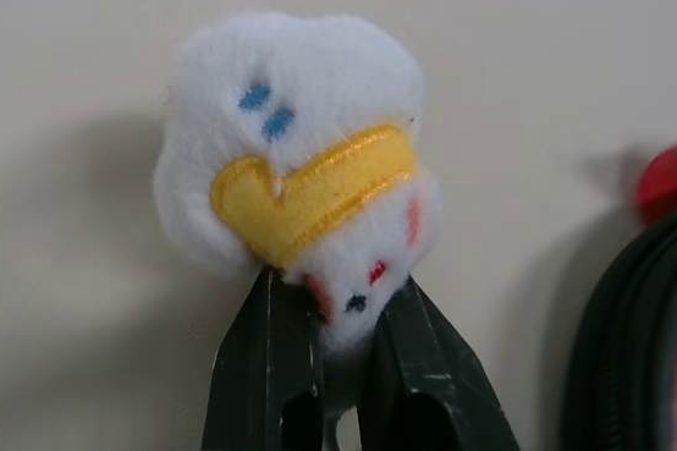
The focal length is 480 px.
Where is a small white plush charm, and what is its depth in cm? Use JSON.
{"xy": [290, 170], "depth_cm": 7.1}
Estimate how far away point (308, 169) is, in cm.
7.1
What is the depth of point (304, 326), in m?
0.067
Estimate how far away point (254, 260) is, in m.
0.080
